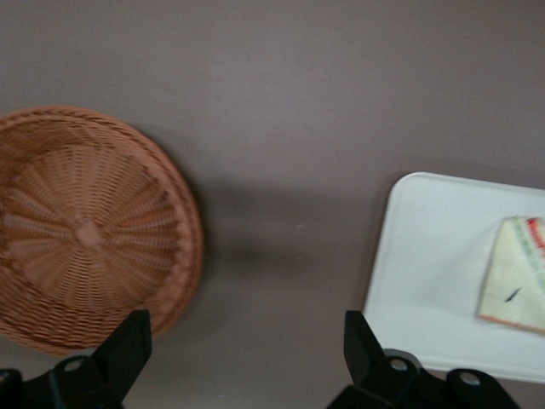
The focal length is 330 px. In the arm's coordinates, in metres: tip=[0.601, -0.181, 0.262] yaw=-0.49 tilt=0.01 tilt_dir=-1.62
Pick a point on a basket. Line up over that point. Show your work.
Basket: at (84, 229)
Where the gripper would land: (262, 213)
Error right in the image ≈ -0.218 m
Error up in the image ≈ -0.013 m
Image right, in the arm's axes = (cos(yaw), sin(yaw)) = (cos(-0.49), sin(-0.49)) = (0.882, -0.471)
Image up, in the arm's axes = (-sin(yaw), cos(yaw)) = (0.471, 0.882)
Move = error right × image right + error up × image up = -0.218 × (0.882, -0.471) + (-0.013) × (0.471, 0.882) = (-0.198, 0.091) m
Target = tip + move = (0.601, -0.181) + (-0.198, 0.091) = (0.403, -0.090) m
Length of the move = √((-0.198)² + 0.091²) = 0.218 m
Lined up before moving (within 0.02 m)? 0.218 ≥ 0.02, so no
